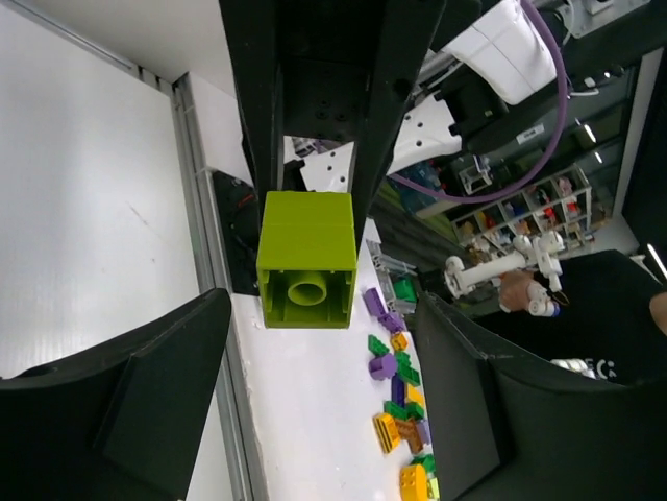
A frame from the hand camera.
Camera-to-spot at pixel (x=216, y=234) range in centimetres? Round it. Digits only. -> 56
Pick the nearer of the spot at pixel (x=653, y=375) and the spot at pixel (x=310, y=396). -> spot at pixel (x=310, y=396)
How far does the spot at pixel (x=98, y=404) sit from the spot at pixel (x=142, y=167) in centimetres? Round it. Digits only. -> 51
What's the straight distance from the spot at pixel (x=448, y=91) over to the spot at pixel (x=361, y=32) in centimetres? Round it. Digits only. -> 35
